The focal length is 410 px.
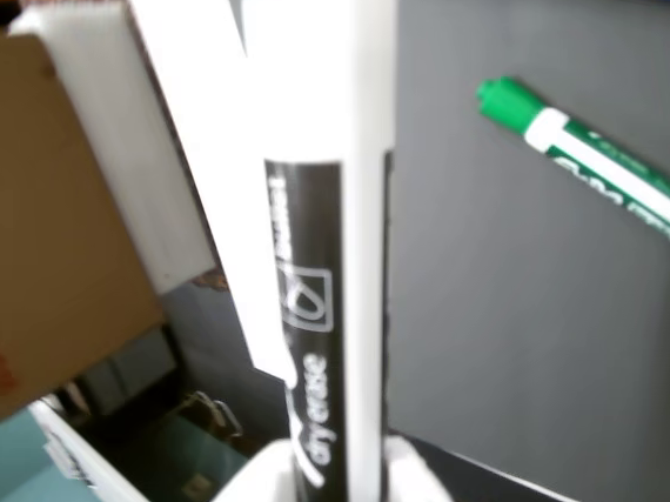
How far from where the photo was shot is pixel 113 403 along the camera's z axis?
337.2cm

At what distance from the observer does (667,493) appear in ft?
0.734

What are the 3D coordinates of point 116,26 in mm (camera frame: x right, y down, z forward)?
(-308, -317, 586)

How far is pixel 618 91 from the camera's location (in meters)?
0.163

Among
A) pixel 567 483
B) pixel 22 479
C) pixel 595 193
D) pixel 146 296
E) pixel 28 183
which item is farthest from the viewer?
pixel 22 479

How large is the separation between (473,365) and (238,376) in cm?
277.7

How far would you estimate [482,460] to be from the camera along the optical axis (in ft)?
1.032

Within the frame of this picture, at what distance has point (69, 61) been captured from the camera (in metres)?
0.546

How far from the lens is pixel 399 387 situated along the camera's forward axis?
340 mm

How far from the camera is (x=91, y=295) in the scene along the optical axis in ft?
1.972

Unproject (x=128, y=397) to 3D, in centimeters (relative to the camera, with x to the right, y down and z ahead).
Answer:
(-171.9, 122.6, 346.6)

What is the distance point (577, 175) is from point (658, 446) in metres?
0.159

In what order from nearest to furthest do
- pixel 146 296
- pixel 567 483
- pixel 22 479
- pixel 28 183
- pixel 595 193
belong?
1. pixel 595 193
2. pixel 567 483
3. pixel 28 183
4. pixel 146 296
5. pixel 22 479

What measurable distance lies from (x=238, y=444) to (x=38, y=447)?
71.68 inches

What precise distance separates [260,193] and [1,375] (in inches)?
17.92

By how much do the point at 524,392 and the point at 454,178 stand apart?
14.6 cm

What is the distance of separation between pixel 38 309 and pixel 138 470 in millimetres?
3373

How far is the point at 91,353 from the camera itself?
24.00 inches

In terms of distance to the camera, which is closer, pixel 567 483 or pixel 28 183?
pixel 567 483

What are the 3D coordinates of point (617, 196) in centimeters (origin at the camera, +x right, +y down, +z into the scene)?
(11.9, -2.3, 16.9)

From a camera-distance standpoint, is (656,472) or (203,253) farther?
(203,253)

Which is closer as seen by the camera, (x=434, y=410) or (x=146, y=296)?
(x=434, y=410)

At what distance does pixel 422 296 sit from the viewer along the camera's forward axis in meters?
0.278
